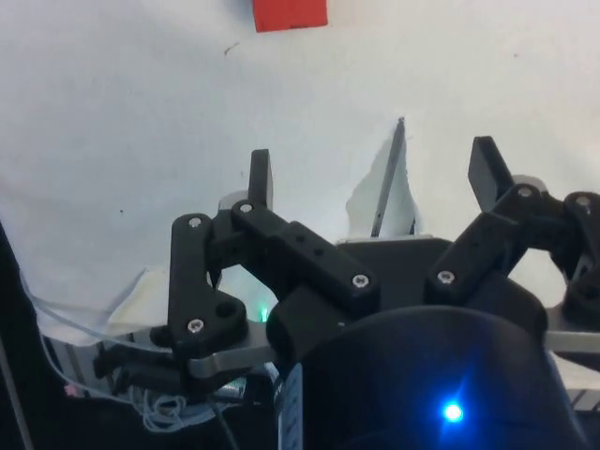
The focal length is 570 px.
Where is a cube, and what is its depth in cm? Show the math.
Position in the image: (290, 14)
Edges: (253, 16), (328, 16)
Apparent size = 328 − 253 = 75 px
True size ≈ 5.0 cm
Distance = focal length × true size / apparent size = 570 × 5.0 / 75 = 38.0 cm
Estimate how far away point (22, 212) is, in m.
0.573
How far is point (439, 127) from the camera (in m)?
0.503
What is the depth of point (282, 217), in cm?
57.6
